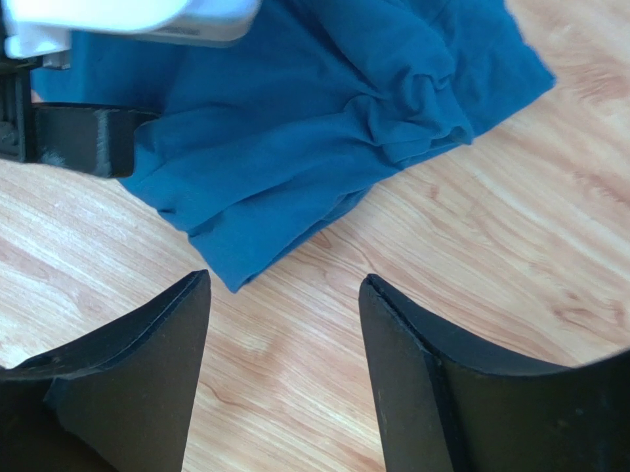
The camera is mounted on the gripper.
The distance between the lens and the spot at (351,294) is 28.9 cm.
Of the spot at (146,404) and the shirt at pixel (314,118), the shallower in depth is the spot at (146,404).
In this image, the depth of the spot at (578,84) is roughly 29.0 cm.
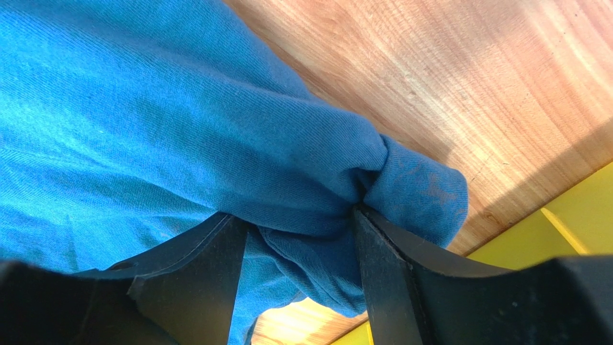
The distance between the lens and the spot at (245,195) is 12.6 cm.
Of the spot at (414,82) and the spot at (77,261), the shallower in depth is the spot at (414,82).
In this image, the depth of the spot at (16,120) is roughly 12.2 cm.
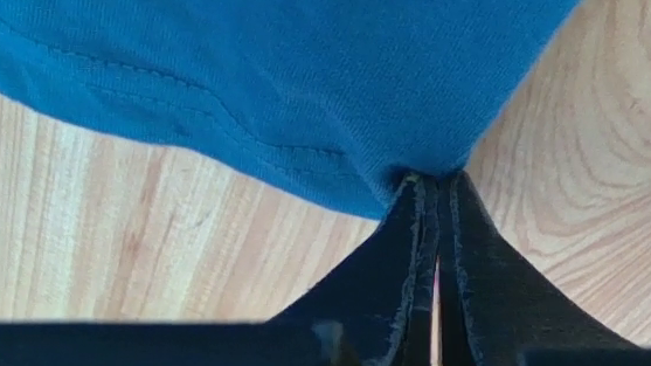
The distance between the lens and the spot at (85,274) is 20.3 cm.
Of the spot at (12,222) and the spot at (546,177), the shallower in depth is the spot at (546,177).
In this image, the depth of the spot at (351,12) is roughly 12.9 cm.
